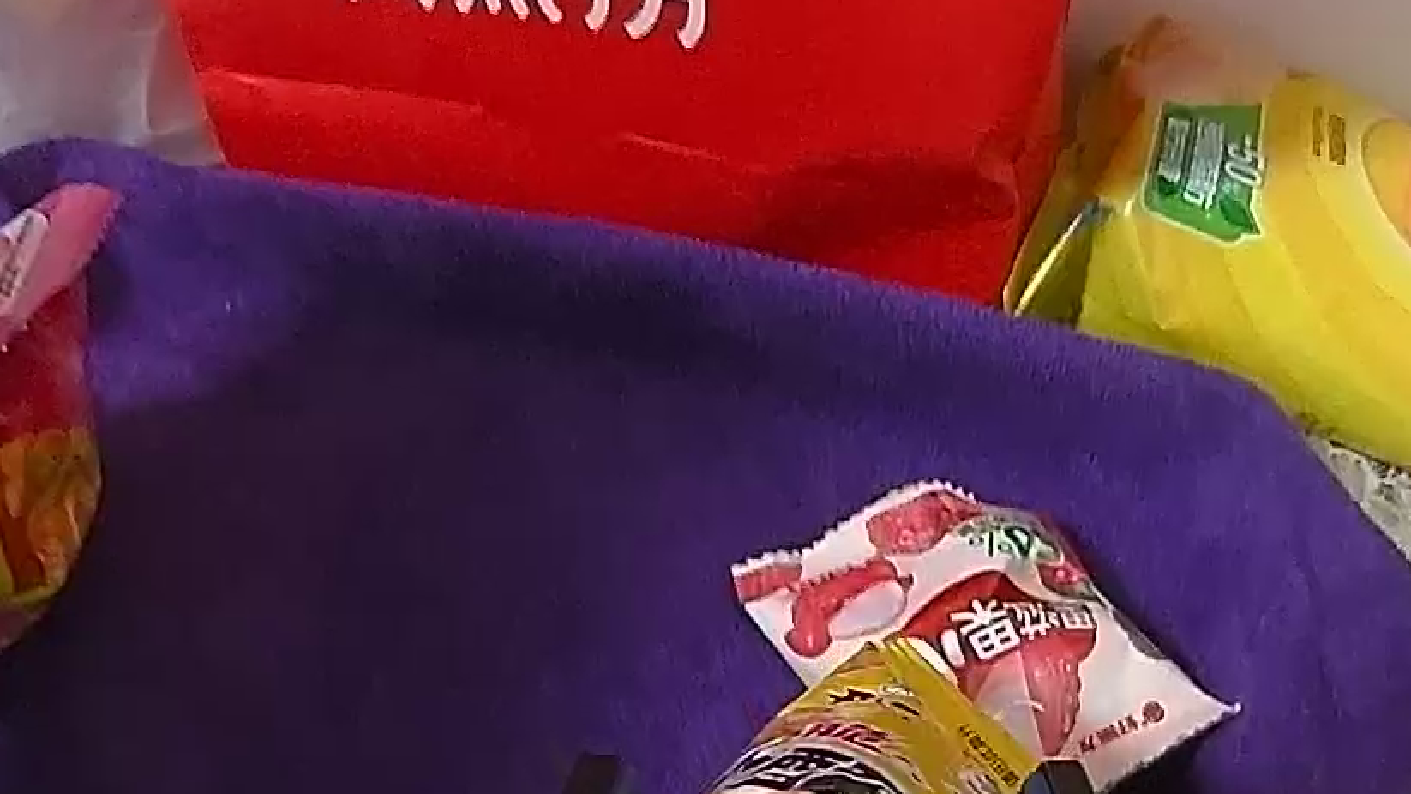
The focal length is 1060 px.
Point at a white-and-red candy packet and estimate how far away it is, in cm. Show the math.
Pixel: (947, 570)
Opposite edges: (794, 550), (1232, 711)
Span in pixels = √((1232 - 794)² + (711 - 550)²) = 467 px
Physical span ≈ 8.6 cm
Depth = focal length · physical span / span in pixels = 1060 · 8.6 / 467 = 19.5 cm
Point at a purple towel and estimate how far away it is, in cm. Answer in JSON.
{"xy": [443, 477], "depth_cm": 21.3}
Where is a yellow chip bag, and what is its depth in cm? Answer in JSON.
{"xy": [1233, 215], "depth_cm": 21.8}
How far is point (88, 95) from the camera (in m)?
0.237
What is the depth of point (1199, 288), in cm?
21.7
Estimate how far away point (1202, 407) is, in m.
0.198
